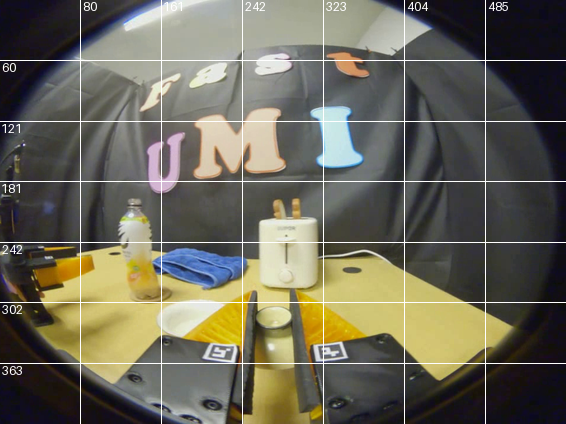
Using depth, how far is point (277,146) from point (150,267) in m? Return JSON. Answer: {"answer_m": 0.65}
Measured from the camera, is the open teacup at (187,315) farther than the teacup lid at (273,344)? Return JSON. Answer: {"answer": true}
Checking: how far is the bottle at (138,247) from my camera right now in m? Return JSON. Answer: {"answer_m": 0.26}
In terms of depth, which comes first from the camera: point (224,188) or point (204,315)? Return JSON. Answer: {"answer": "point (204,315)"}
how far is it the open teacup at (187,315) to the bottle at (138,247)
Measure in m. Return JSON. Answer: {"answer_m": 0.18}
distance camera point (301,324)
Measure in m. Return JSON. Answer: {"answer_m": 0.09}
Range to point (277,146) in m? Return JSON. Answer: {"answer_m": 0.72}
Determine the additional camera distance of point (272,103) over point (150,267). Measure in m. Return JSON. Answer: {"answer_m": 0.43}
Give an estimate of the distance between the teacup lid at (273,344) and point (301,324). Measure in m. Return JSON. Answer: {"answer_m": 0.03}
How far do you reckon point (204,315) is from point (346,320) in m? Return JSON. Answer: {"answer_m": 0.22}
